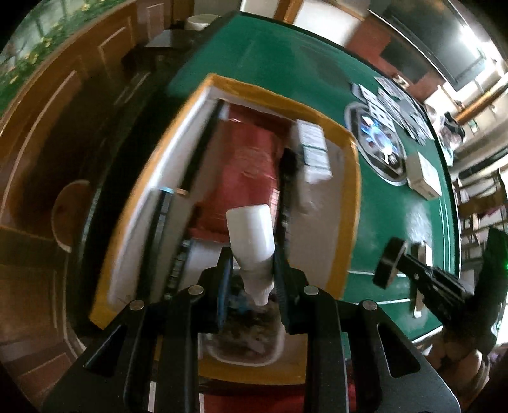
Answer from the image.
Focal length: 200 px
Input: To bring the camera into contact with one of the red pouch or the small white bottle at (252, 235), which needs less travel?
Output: the small white bottle
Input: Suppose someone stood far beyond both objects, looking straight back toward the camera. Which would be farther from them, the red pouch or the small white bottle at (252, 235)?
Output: the small white bottle
